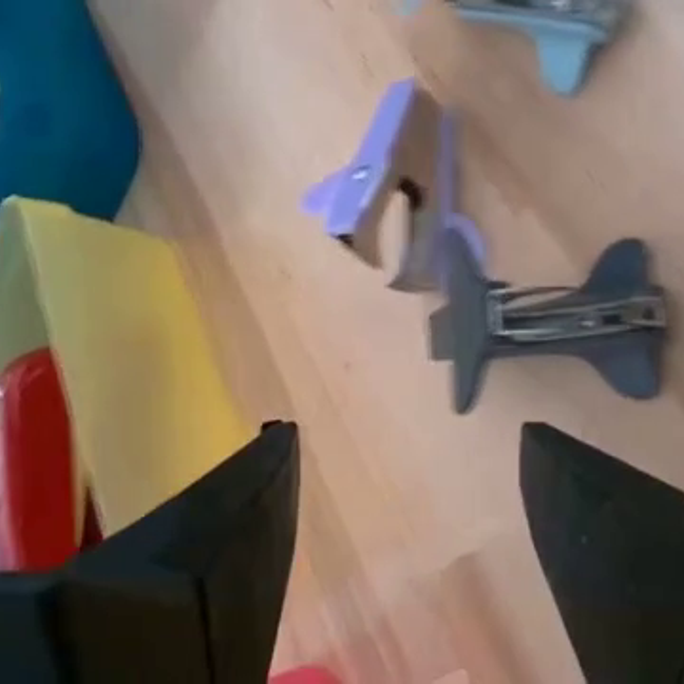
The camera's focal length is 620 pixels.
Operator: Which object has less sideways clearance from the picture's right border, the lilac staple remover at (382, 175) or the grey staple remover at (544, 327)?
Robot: The grey staple remover
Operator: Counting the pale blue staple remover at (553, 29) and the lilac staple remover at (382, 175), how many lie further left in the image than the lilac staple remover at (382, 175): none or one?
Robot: None
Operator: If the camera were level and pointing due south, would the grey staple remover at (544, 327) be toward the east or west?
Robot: West
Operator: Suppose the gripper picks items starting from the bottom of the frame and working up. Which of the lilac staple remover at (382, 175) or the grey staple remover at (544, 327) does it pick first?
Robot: The grey staple remover
